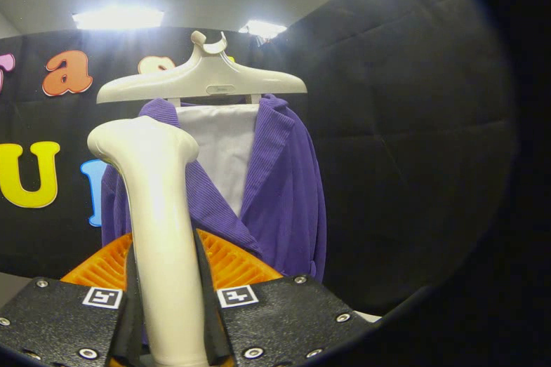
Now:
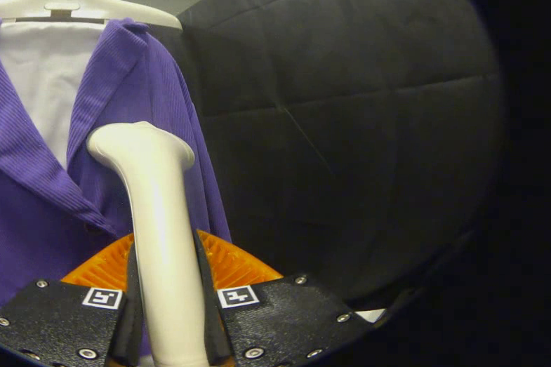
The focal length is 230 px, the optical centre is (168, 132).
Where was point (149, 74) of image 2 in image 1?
[292, 149]
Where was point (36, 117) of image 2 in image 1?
[219, 186]
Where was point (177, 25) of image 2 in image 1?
[303, 89]
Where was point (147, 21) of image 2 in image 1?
[281, 91]
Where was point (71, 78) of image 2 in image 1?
[240, 155]
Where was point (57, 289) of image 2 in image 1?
on the gripper
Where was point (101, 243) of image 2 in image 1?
hidden
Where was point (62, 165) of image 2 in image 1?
[238, 217]
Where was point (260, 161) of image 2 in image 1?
[357, 182]
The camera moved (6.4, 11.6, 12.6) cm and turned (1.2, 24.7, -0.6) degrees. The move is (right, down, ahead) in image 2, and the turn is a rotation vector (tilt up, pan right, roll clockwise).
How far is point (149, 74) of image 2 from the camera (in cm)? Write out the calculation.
Same point in image 1: (292, 149)
Lens distortion: too large to triangulate
Depth by eye: about 25.5 cm
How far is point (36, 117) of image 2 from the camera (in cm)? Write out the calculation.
Same point in image 1: (219, 186)
Lens distortion: too large to triangulate
Depth by eye: about 20.6 cm
